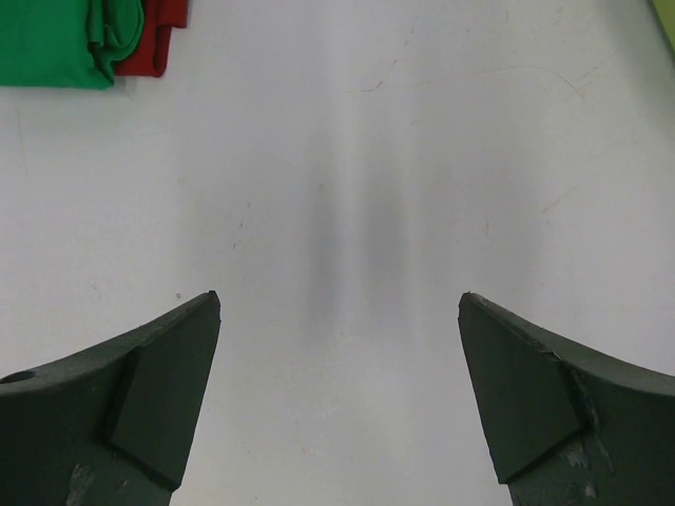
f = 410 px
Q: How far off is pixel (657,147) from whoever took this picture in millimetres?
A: 269
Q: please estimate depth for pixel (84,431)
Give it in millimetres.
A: 72
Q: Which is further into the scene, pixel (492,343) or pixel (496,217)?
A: pixel (496,217)
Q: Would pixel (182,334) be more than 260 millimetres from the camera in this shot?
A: No.
